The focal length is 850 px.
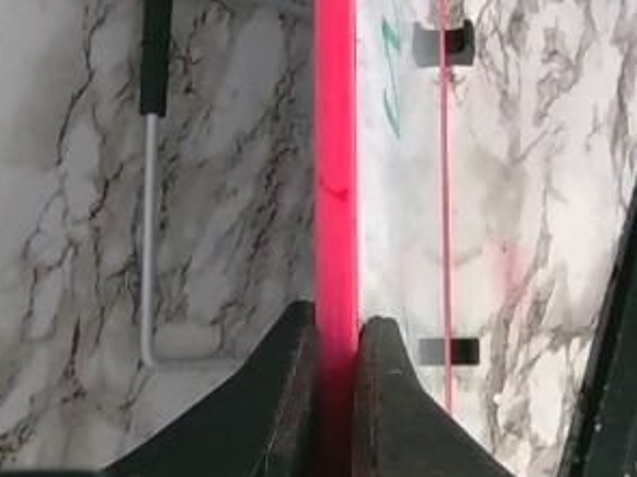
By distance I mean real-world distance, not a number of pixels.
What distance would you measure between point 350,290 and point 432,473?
46mm

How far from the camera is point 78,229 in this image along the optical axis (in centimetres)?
30.1

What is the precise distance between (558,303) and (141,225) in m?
0.28

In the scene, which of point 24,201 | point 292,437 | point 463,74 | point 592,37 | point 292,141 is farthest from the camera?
point 592,37

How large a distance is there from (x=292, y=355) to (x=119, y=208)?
20.6 cm

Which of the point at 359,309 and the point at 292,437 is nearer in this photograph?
the point at 292,437

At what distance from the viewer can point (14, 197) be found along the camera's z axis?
0.29m

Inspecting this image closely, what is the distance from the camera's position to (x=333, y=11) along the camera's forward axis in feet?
0.41

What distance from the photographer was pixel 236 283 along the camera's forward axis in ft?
1.13

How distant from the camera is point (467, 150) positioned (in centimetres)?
44.8

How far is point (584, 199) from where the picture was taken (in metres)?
0.52

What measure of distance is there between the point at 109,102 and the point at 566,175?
0.995 ft

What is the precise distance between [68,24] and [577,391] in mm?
361

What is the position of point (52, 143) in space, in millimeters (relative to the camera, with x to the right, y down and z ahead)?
(-91, -33, 297)

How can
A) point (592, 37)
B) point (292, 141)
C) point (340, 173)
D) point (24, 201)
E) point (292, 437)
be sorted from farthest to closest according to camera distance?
point (592, 37) → point (292, 141) → point (24, 201) → point (340, 173) → point (292, 437)

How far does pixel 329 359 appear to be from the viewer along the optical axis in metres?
0.12

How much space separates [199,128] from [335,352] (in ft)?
0.75

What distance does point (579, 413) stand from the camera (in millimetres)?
507

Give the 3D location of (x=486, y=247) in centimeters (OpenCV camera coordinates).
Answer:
(9.2, 0.4, 45.5)

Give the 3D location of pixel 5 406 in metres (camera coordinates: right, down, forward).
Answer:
(-0.101, 0.055, 0.281)

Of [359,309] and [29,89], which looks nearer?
[359,309]

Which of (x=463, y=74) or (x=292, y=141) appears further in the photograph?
(x=463, y=74)

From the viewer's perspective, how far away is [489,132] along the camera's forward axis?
1.512 feet
